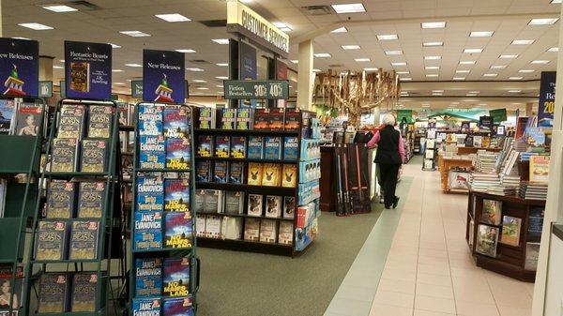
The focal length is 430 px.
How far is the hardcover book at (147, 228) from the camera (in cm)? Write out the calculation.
Edge pixels: (147, 211), (147, 250)
Real size ≈ 28.4 cm
Size in the image = 250 - 211 = 39 px
Depth = focal length × real size / size in the image = 430 × 28.4 / 39 = 313.1 cm
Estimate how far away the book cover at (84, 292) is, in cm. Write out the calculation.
Edge pixels: (85, 272), (83, 312)
Real size ≈ 28.7 cm
Size in the image = √((85 - 83)² + (312 - 272)²) = 40 px
Depth = focal length × real size / size in the image = 430 × 28.7 / 40 = 308.5 cm
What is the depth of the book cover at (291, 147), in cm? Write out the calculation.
Edge pixels: (291, 136), (291, 161)
Real size ≈ 28.4 cm
Size in the image = 161 - 136 = 25 px
Depth = focal length × real size / size in the image = 430 × 28.4 / 25 = 488.5 cm
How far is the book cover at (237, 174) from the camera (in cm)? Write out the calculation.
Edge pixels: (237, 161), (237, 184)
Real size ≈ 27.9 cm
Size in the image = 184 - 161 = 23 px
Depth = focal length × real size / size in the image = 430 × 27.9 / 23 = 521.6 cm
